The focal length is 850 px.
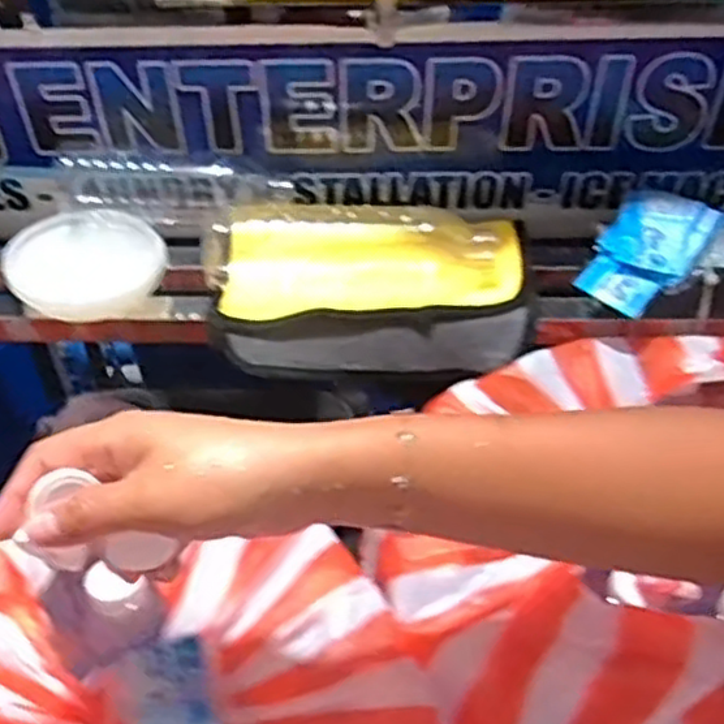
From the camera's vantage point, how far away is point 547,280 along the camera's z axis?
0.65 meters

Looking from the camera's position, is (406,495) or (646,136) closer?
(406,495)

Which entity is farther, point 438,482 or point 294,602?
point 294,602

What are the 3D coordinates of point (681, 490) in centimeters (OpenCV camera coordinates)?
(13.0, 5.2, 34.5)

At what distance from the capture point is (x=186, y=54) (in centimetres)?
59.9

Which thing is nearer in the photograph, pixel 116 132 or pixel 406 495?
pixel 406 495

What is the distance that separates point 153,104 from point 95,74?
4.3 cm

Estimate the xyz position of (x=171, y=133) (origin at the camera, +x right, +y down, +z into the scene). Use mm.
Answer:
(-143, -171, 643)

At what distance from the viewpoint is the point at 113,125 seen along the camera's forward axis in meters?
0.64

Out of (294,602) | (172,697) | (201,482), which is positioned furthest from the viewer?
(294,602)

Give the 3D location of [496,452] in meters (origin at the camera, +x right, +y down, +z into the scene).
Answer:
(0.056, 0.037, 0.350)

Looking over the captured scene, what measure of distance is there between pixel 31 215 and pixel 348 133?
0.898 ft

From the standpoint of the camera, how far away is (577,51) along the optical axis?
23.26 inches

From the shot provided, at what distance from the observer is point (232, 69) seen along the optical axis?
1.994ft

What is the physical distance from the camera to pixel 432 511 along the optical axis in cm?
35.7

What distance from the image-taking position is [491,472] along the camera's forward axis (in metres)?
0.35

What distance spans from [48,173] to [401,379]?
32.4 cm

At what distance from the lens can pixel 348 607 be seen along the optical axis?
480 mm

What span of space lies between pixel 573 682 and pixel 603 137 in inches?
15.82

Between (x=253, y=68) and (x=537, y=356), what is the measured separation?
0.28 meters

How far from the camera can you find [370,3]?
0.56m

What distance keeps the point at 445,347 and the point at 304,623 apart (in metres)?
0.23

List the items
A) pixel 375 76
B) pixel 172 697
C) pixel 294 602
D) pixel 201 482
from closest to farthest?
1. pixel 201 482
2. pixel 172 697
3. pixel 294 602
4. pixel 375 76
